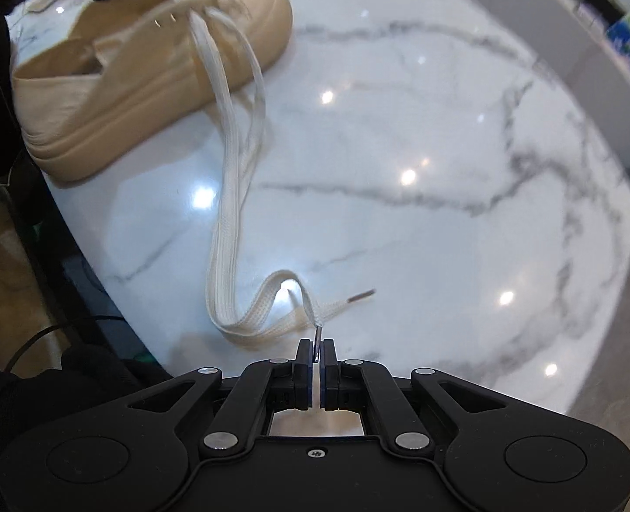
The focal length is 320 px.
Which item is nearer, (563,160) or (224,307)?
(224,307)

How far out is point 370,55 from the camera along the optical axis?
26.8 cm

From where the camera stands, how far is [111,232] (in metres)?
0.202

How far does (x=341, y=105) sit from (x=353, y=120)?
17 millimetres

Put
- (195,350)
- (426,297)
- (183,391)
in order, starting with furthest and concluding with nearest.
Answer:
(426,297) → (195,350) → (183,391)

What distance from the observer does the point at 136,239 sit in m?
0.204

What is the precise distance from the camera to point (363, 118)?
0.250 meters

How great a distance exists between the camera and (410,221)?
0.776 ft

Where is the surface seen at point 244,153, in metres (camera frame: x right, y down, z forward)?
(-0.052, -0.075, 0.228)

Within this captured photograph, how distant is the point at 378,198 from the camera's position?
0.236 metres

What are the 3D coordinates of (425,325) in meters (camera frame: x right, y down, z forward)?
(0.079, 0.050, 0.222)

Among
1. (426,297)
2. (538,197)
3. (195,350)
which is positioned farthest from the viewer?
(538,197)

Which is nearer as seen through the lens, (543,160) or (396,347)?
(396,347)

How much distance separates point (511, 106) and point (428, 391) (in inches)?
13.72

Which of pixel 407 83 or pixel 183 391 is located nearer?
pixel 183 391

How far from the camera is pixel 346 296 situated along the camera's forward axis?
0.218 meters

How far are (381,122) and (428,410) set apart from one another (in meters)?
0.234

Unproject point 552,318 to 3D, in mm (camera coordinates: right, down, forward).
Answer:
(221, 56, 241)

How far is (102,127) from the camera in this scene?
17.6 cm

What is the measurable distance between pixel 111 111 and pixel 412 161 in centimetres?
22.8

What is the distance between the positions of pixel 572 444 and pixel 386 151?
9.37 inches

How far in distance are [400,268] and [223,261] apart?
0.402 feet

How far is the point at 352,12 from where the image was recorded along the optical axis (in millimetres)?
281
